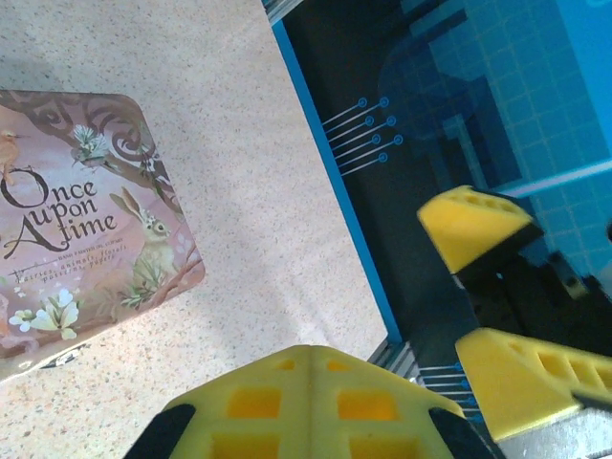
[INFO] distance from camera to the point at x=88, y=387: 31cm
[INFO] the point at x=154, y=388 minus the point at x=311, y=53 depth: -39cm
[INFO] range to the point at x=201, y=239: 44cm
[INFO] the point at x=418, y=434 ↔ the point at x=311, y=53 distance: 78cm
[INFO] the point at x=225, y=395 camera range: 7cm
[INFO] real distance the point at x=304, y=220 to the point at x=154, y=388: 34cm
